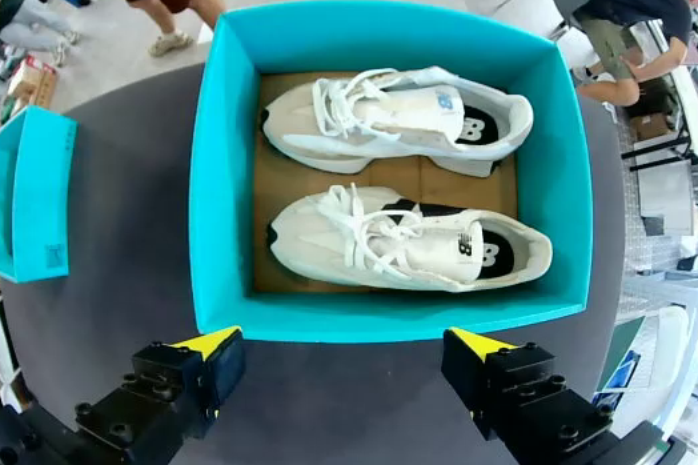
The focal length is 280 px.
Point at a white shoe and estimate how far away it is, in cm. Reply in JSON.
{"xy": [369, 236], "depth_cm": 24.8}
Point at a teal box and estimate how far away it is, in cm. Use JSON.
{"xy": [309, 35], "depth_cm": 24.8}
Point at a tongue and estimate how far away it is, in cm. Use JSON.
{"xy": [430, 108], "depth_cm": 23.6}
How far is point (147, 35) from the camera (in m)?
1.082
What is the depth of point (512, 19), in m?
1.113
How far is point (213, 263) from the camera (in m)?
0.224
